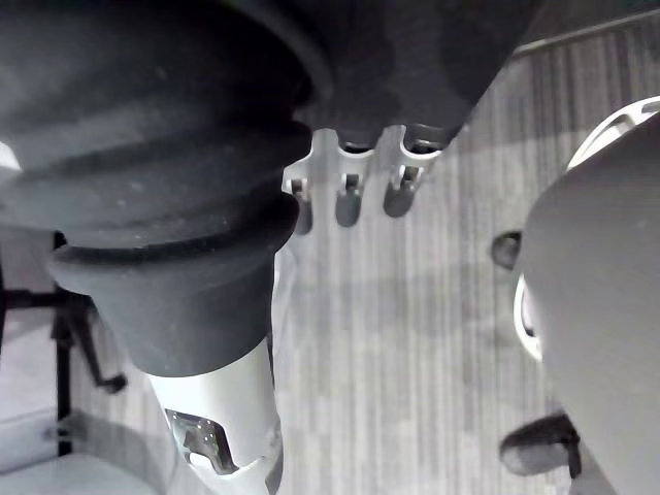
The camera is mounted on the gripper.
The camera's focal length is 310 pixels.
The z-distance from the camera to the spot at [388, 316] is 28 inches.
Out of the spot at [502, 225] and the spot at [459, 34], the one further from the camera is the spot at [502, 225].
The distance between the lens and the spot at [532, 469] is 22 inches.
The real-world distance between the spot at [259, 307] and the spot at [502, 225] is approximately 25 inches.
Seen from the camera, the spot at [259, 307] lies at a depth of 3 inches.
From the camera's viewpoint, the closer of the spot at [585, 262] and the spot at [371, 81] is the spot at [371, 81].
